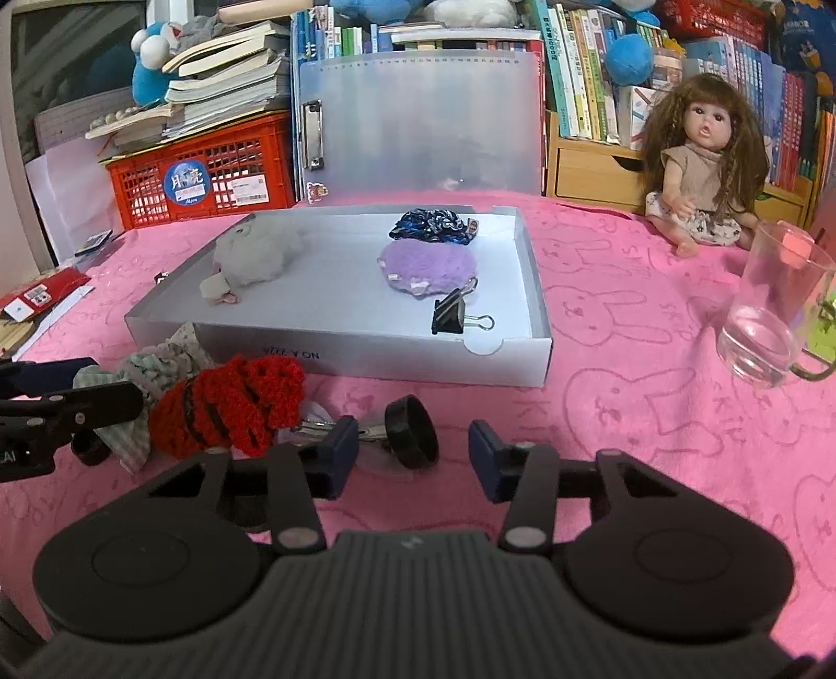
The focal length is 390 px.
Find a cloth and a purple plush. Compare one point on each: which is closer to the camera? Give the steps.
Cloth: at (709, 232), depth ~ 37.0 cm
Purple plush: at (416, 267), depth ~ 28.1 cm
Depths: 28.1 < 37.0
Closer to the camera: purple plush
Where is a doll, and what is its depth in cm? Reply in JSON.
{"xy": [704, 154], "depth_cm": 34.6}
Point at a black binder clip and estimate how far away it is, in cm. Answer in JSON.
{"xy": [448, 317], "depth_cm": 25.4}
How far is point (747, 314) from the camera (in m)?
0.215
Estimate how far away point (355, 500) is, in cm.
16.3
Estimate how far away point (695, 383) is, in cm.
20.3
